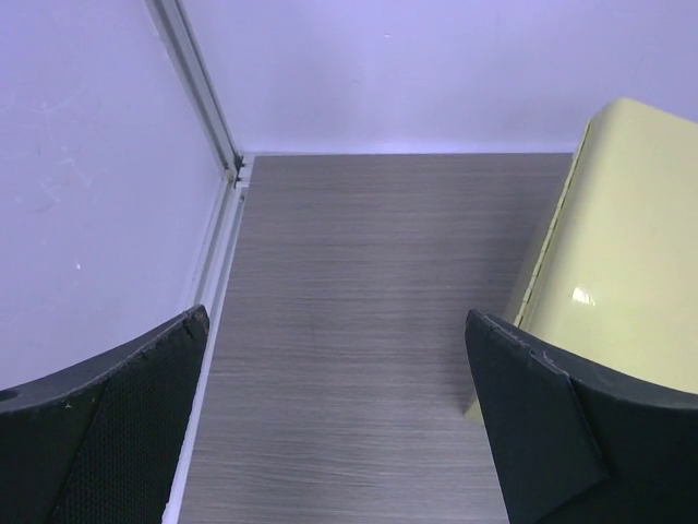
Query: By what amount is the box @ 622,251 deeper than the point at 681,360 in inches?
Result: ~1.6 in.
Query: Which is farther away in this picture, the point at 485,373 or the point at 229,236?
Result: The point at 229,236.
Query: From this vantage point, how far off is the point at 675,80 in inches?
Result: ~20.8 in.
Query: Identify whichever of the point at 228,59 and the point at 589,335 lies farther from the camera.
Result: The point at 228,59.
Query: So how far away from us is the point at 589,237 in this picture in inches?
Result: ~12.5 in.
